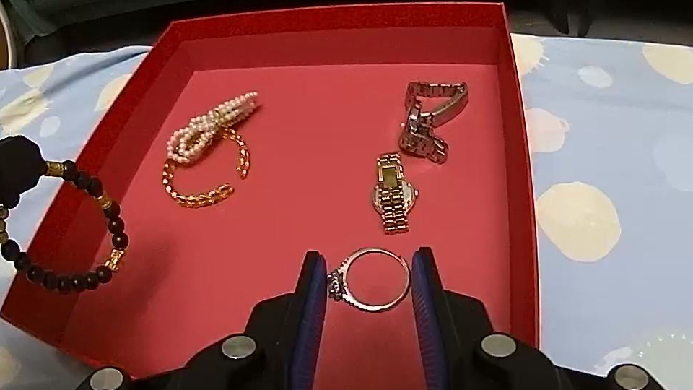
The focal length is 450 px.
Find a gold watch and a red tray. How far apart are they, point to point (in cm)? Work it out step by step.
Gold watch: pixel (393, 193), depth: about 22.3 cm
Red tray: pixel (522, 140), depth: about 19.0 cm
Gap across the image: about 6.1 cm
Depth gap = 22.3 - 19.0 = 3.3 cm
Distance = sqrt(gap across the image^2 + depth gap^2) = sqrt(6.1^2 + 3.3^2) = 6.9 cm
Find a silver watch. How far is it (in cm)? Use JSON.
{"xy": [432, 118], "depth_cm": 25.6}
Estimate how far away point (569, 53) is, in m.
0.287
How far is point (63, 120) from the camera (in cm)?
33.0
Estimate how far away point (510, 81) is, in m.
0.227
